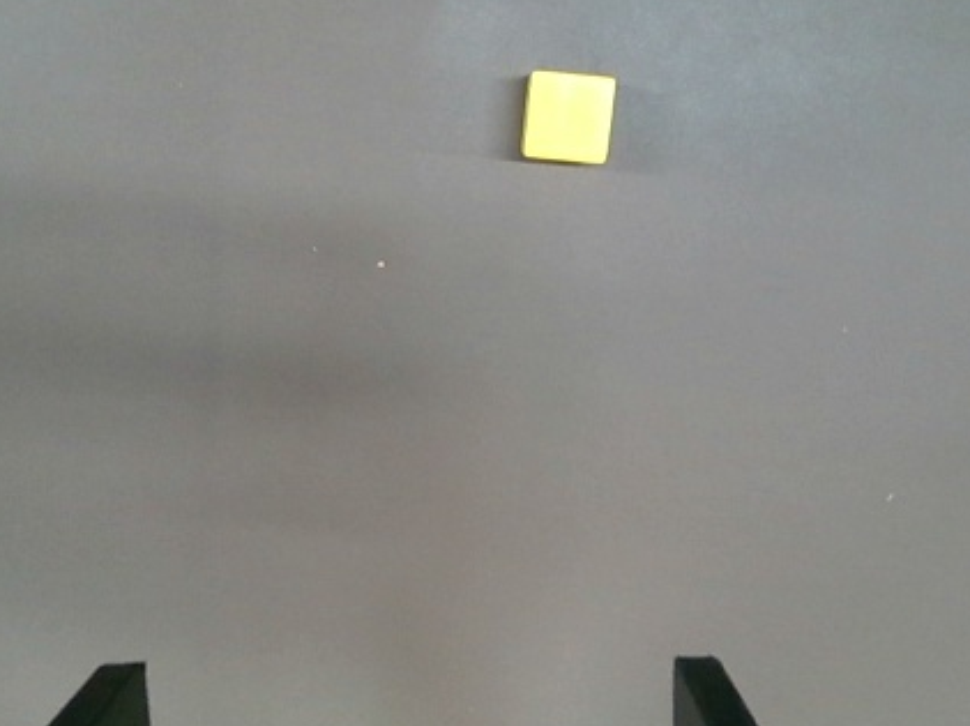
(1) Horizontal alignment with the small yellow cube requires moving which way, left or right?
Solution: Right.
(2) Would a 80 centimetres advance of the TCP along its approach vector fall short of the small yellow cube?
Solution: No.
